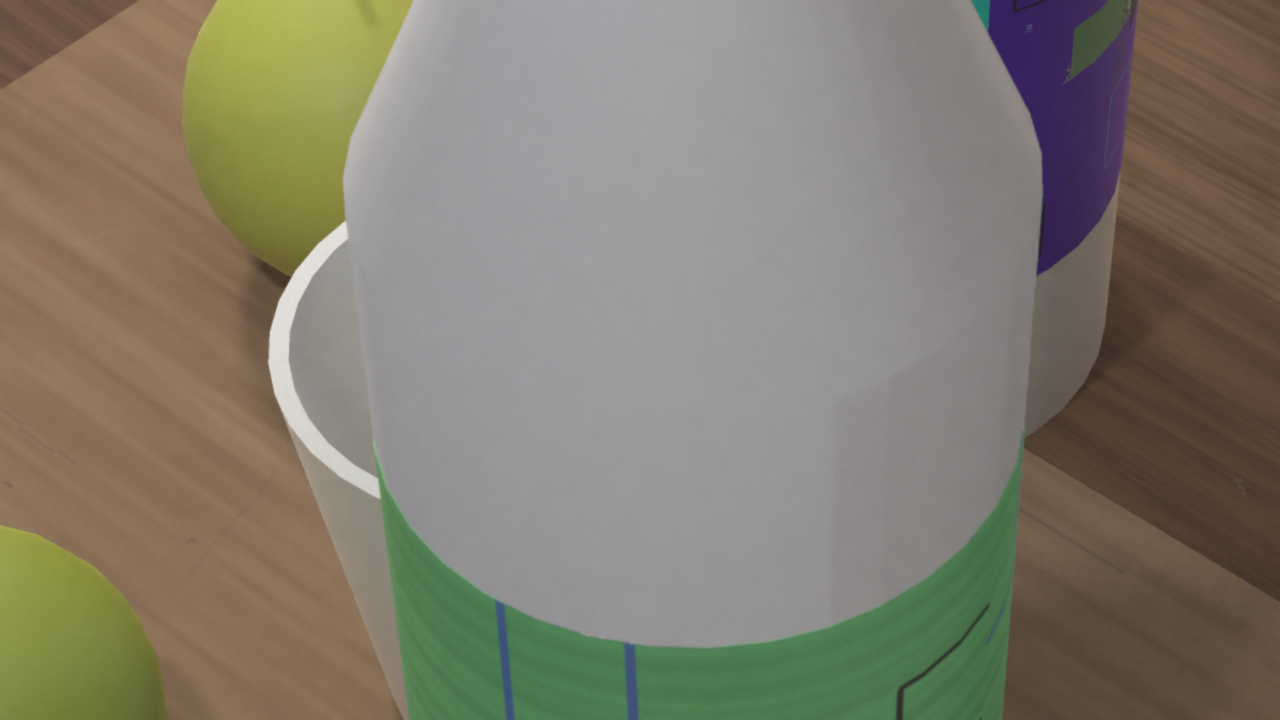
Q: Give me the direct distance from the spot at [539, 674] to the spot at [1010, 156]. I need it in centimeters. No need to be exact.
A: 8
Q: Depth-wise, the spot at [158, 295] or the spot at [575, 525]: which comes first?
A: spot at [575, 525]
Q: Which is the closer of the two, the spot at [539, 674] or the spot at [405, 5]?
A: spot at [539, 674]
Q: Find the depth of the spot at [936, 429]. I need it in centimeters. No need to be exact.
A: 34
